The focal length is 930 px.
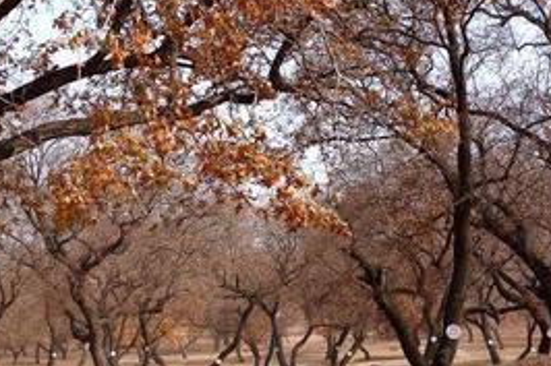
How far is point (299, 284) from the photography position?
117 feet

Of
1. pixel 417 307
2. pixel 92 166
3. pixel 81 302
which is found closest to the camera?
pixel 92 166

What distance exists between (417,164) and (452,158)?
12.6 feet

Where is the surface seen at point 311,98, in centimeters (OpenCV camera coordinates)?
(34, -81, 879)

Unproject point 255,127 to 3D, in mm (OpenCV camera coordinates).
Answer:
(-145, -413, 6801)

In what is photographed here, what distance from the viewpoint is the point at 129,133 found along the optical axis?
572 cm

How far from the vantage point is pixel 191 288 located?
133 feet

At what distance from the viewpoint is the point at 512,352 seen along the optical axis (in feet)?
170

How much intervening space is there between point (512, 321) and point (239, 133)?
213ft

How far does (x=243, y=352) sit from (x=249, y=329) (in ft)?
74.2

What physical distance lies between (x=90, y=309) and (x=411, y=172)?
52.2 ft

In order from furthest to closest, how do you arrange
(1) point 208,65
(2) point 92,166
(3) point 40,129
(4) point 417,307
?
(4) point 417,307 > (3) point 40,129 > (1) point 208,65 > (2) point 92,166

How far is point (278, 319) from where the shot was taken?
141 feet

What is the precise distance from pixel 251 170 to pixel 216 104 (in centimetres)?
210

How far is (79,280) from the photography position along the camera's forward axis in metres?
29.1

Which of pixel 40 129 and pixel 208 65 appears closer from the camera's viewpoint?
pixel 208 65

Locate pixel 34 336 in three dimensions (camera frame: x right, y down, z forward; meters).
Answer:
(-14.35, 9.09, 55.42)

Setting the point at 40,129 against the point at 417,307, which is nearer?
the point at 40,129

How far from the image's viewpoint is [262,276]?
38.3 metres

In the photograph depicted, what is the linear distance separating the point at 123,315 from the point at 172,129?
3220 centimetres

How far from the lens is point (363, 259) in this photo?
14.4 m

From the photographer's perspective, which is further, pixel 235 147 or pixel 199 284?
pixel 199 284

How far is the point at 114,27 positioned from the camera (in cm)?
692
